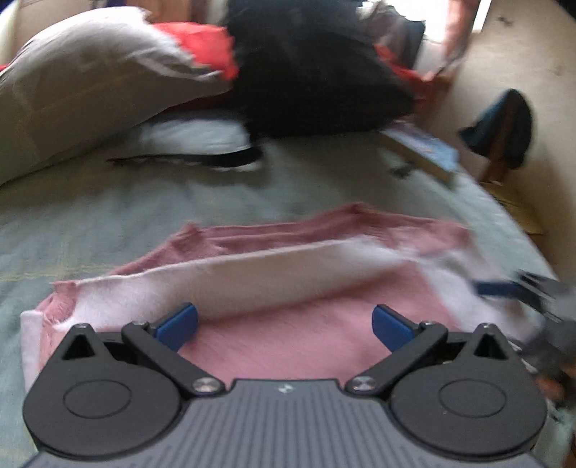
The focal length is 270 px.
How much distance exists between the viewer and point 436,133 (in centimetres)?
161.5

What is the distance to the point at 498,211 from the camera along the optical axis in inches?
20.59

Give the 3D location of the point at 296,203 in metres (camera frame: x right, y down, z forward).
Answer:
(0.013, -0.044, 0.302)

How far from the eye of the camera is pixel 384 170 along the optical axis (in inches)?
16.95

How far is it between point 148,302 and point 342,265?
0.450ft

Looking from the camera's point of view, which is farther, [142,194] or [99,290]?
[142,194]

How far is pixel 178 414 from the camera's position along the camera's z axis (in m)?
0.048

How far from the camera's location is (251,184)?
1.018ft

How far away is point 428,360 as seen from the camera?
74 mm

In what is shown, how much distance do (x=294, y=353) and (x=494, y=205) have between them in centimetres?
69.2

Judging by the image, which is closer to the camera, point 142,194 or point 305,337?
point 305,337

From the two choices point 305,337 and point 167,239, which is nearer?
point 305,337

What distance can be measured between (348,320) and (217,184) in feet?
0.676

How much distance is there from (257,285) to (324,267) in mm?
52

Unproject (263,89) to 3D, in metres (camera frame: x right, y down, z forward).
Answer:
(-0.033, -0.225, 0.347)

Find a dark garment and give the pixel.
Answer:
(504, 130)

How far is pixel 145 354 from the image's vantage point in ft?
0.234

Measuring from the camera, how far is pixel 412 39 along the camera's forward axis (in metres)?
1.293
